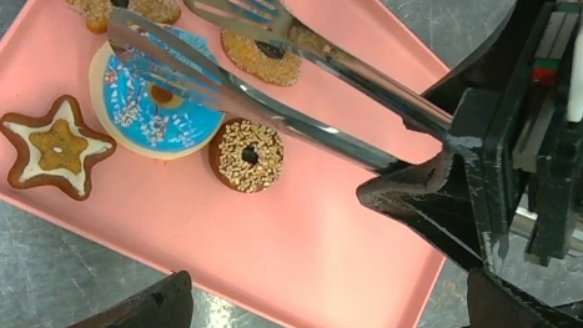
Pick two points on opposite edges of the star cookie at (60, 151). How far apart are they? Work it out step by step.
Real size ~ 4.5 cm
Edges: (52, 105), (68, 194)
Size in pixels = sqrt((68 - 52)**2 + (194 - 105)**2) = 90 px
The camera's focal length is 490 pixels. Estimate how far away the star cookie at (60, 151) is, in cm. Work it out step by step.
Depth = focal length * real size / size in pixels = 490 * 4.5 / 90 = 24.5 cm
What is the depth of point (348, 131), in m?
0.338
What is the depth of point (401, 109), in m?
0.185
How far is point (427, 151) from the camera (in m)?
0.377
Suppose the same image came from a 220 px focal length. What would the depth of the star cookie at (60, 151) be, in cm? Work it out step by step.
Depth = focal length * real size / size in pixels = 220 * 4.5 / 90 = 11.0 cm
